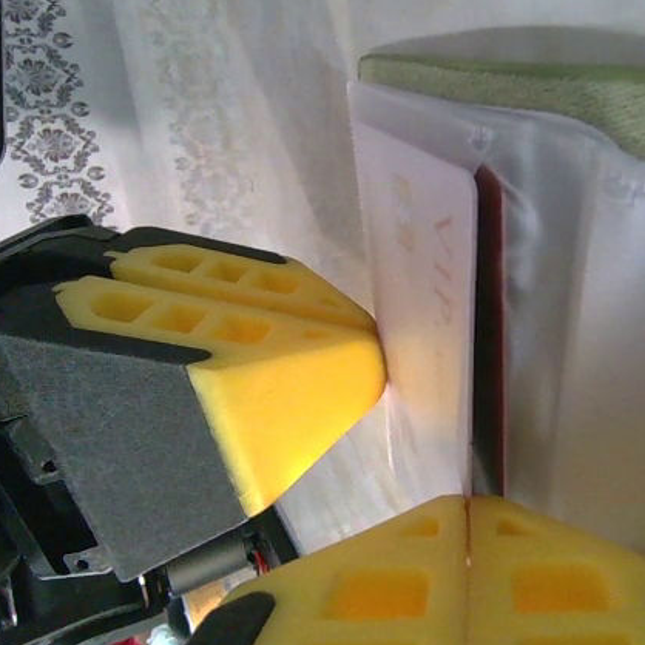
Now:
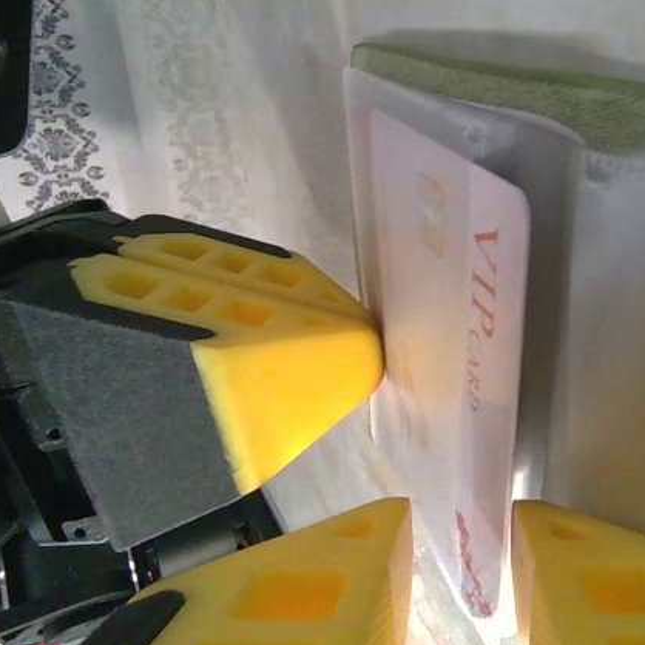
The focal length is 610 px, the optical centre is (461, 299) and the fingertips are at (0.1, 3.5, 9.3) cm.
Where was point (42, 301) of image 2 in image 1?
[27, 332]
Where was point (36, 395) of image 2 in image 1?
[27, 428]
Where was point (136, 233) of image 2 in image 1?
[128, 247]
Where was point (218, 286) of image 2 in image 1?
[212, 302]
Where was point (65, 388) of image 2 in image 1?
[58, 419]
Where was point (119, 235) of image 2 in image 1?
[110, 250]
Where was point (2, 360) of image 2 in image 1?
out of view
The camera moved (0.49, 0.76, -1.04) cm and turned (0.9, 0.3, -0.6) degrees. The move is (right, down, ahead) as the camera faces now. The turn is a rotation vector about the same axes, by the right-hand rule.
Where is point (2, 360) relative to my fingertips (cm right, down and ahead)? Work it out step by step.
In image 1: out of view, so can't triangulate
Depth ≈ 11.5 cm
Right of the camera ≈ -8.8 cm
Down from the camera ≈ 1.2 cm
Offset = (right, down, depth) - fingertips = (-8.8, 1.2, 11.5) - (0.1, 3.5, 9.3) = (-8.9, -2.3, 2.2) cm
Would closing now pinch that exact spot? no
